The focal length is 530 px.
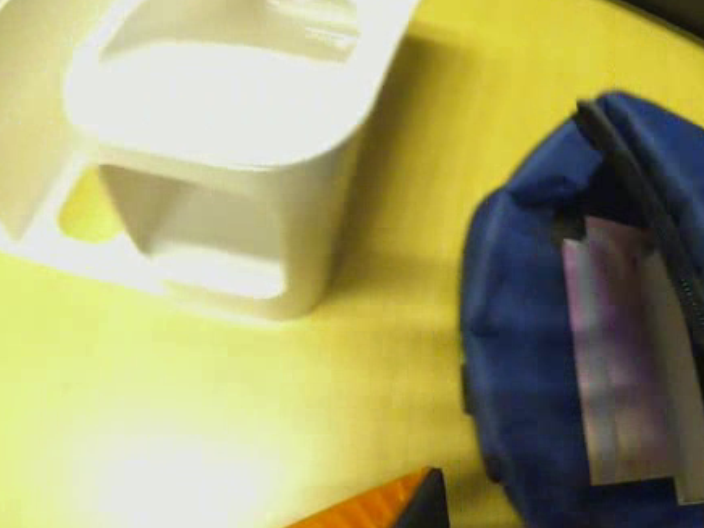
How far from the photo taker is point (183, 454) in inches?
9.35

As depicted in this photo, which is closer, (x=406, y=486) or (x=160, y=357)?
(x=406, y=486)

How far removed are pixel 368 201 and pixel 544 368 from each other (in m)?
0.143

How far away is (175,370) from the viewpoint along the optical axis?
254 mm

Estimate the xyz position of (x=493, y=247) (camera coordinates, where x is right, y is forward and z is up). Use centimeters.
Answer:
(7.3, 26.0, 1.0)

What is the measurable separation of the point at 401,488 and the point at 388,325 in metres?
0.141

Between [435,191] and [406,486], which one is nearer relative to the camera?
[406,486]

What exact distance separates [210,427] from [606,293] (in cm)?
22.2

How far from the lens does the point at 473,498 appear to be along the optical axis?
232 mm

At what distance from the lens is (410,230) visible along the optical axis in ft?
0.957

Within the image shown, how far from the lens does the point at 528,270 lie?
0.854 ft

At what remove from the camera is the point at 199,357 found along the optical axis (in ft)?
0.845

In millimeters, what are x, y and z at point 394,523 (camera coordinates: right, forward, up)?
(4, 114, -71)

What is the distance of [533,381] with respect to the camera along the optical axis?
238mm

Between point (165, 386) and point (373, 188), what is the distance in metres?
0.169

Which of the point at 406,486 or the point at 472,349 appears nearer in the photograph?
the point at 406,486

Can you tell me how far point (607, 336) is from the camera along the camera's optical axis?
23.9cm

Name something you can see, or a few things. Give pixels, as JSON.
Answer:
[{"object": "yellow tabletop", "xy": [89, 428]}, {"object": "white bookshelf", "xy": [186, 71]}]
